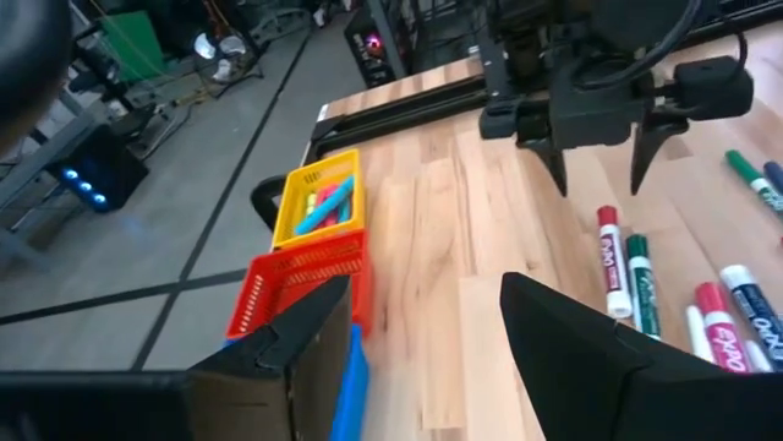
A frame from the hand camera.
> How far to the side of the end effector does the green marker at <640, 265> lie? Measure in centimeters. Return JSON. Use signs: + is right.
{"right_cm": 20.2}
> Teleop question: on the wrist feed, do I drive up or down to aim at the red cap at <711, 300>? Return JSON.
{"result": "down"}
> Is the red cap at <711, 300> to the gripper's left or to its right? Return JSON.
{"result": "right"}
